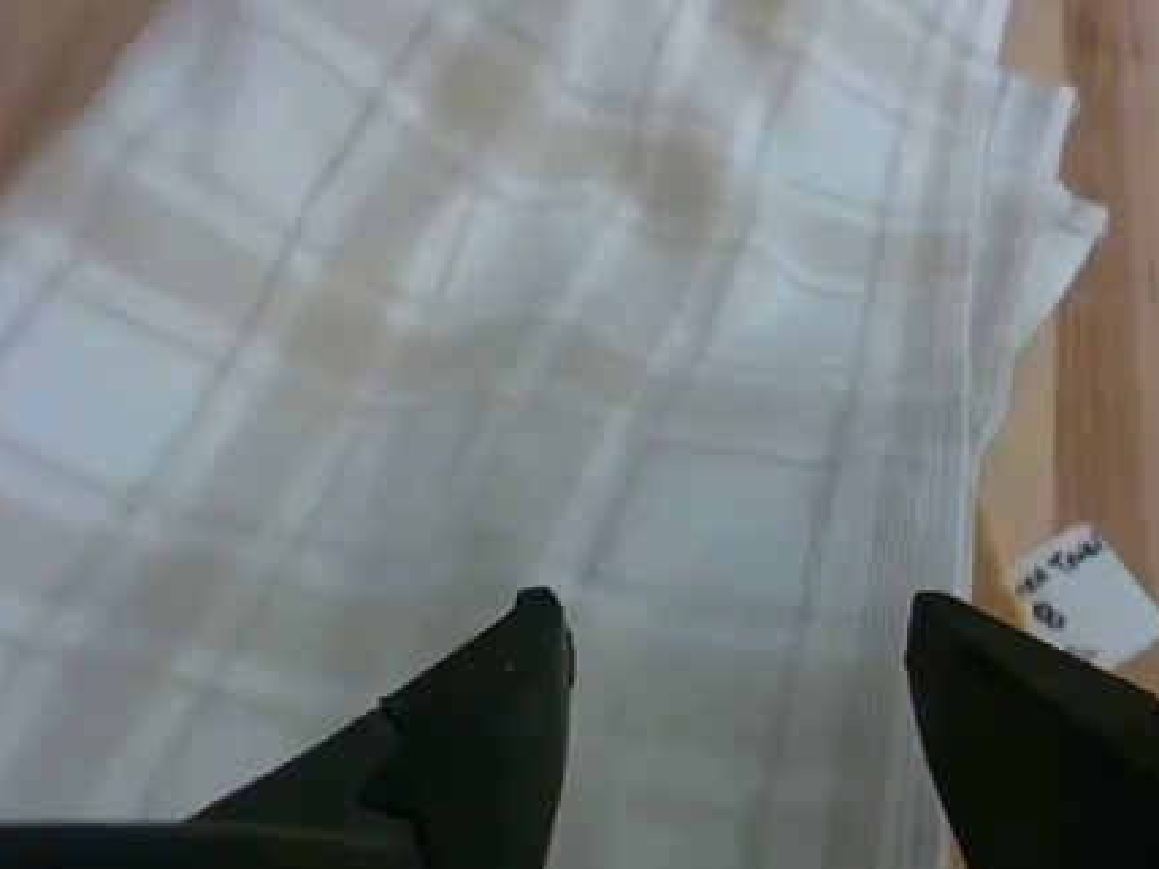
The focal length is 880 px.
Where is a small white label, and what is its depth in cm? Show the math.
Location: (1089, 596)
Edge pixels: (1039, 548), (1127, 661)
Size in the image = √((1127 − 1039)² + (661 − 548)²) = 143 px
Physical size ≈ 3.6 cm
Distance = focal length × physical size / size in the image = 880 × 3.6 / 143 = 22.2 cm
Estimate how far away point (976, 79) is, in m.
0.293
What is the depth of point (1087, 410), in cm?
25.3
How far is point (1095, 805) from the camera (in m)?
0.069
